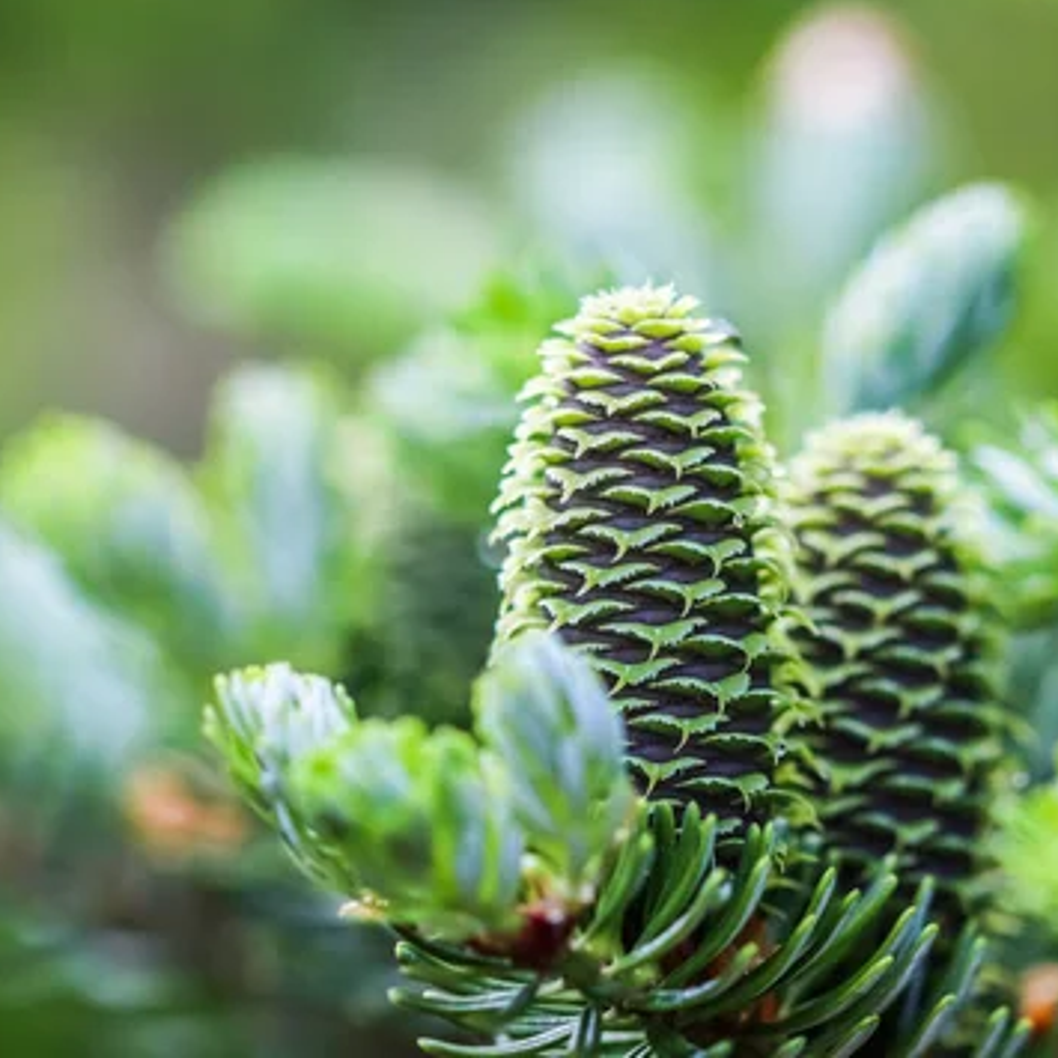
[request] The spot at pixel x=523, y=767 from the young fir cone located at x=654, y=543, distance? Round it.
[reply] 0.03 m
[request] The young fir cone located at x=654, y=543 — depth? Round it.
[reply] 0.26 m
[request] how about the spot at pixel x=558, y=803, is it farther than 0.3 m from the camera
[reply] no
